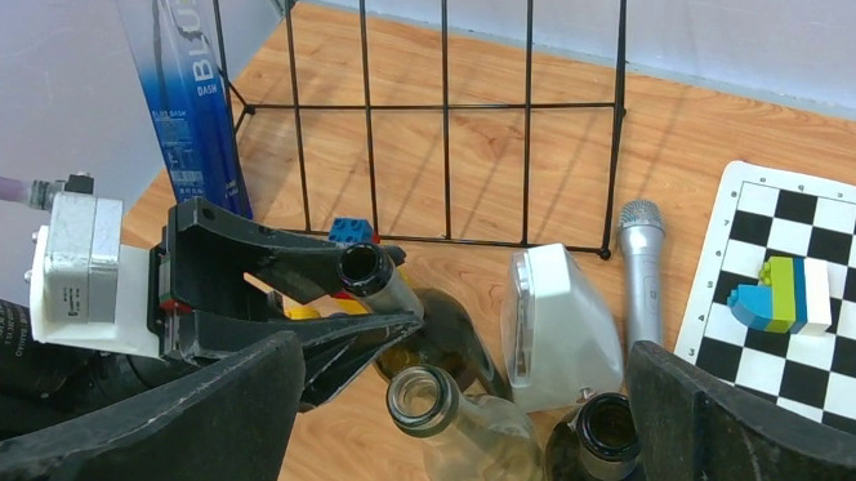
1. How far must I push the gripper forward so the fingertips line up with the silver microphone?
31.4 cm
2. Check: the silver microphone lies to the left of the end effector?
no
